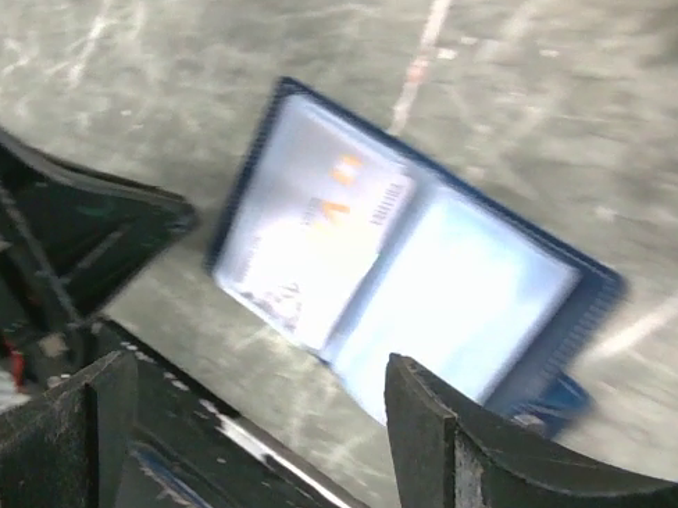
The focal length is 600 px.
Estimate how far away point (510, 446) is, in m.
0.09
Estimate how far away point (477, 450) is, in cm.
8.4
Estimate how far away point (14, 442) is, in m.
0.09
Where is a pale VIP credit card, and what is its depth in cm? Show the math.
Location: (331, 186)
Edges: (253, 308), (359, 132)
Apparent span = √((359 - 253)² + (308 - 132)²) = 205 px
Physical span ≈ 9.1 cm
Depth = focal length × physical span / apparent span = 600 × 9.1 / 205 = 26.6 cm
